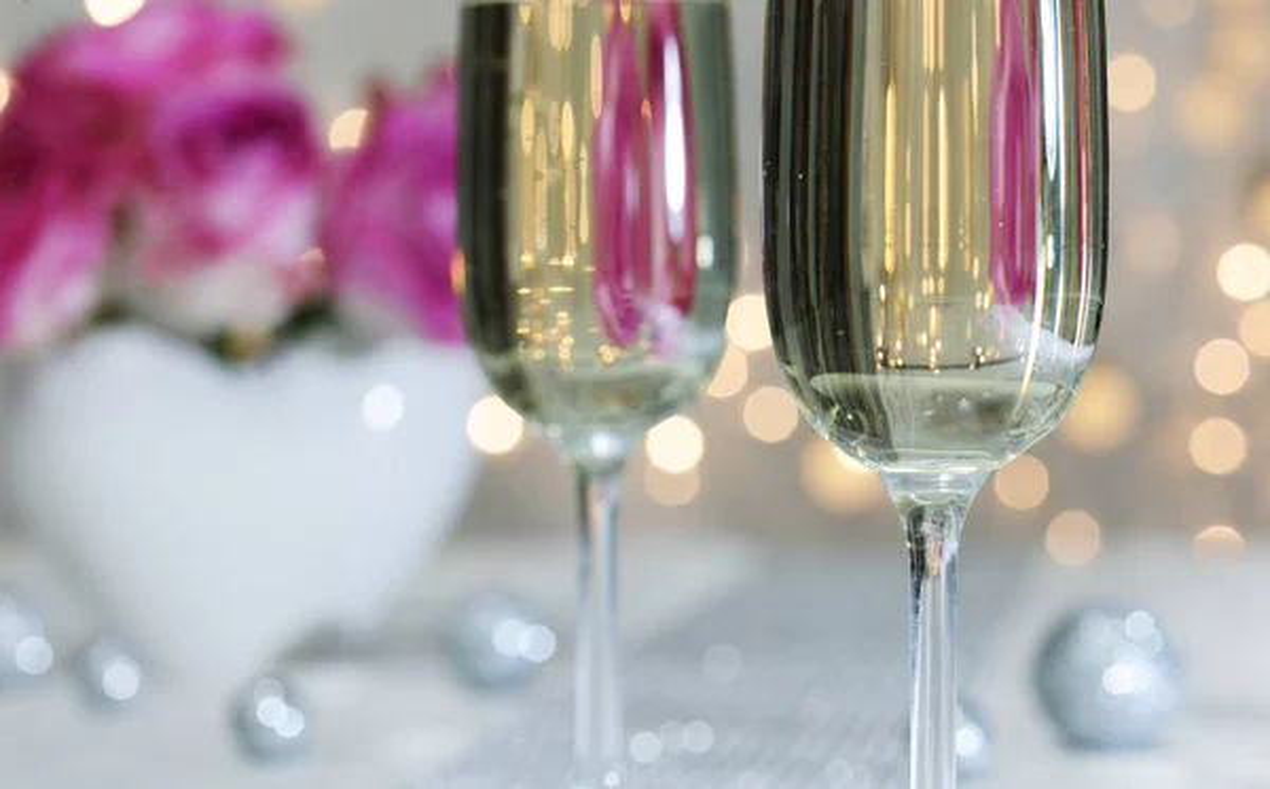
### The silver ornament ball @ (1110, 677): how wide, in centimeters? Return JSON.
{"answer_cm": 3.0}

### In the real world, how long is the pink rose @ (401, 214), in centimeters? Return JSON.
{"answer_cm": 6.2}

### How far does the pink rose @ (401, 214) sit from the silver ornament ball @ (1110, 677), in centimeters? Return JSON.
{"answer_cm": 20.3}

